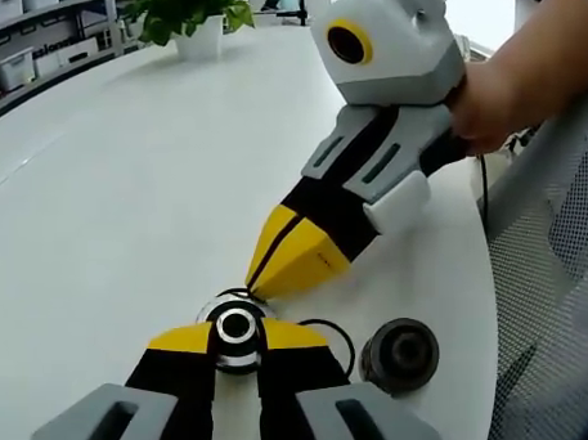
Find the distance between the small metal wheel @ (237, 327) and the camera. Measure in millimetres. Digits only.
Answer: 128
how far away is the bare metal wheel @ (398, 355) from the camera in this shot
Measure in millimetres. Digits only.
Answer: 118
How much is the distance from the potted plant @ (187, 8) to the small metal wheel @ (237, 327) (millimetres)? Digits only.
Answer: 721
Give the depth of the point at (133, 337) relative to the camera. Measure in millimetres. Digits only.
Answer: 128
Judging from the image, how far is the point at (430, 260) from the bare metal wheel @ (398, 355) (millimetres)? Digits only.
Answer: 91
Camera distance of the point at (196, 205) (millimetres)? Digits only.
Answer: 212
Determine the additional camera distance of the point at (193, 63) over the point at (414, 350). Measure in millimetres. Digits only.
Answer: 475
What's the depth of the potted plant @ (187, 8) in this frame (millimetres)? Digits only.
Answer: 490
